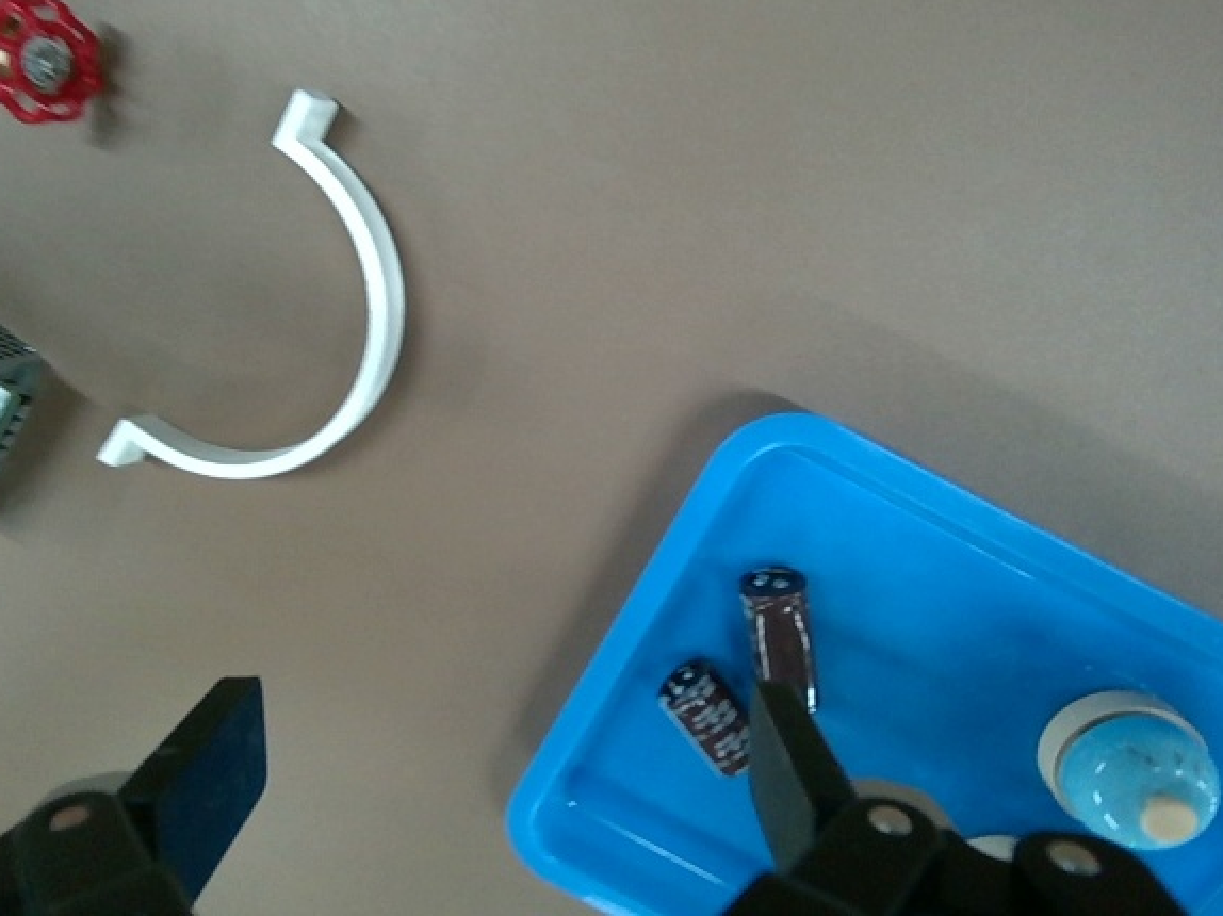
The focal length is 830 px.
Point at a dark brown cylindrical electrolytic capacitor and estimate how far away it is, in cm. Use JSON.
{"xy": [772, 591], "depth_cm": 35.3}
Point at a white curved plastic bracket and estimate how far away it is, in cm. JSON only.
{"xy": [137, 437], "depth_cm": 37.9}
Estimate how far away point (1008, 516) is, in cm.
32.2
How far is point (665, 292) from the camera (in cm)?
35.4
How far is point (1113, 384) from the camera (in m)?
0.336
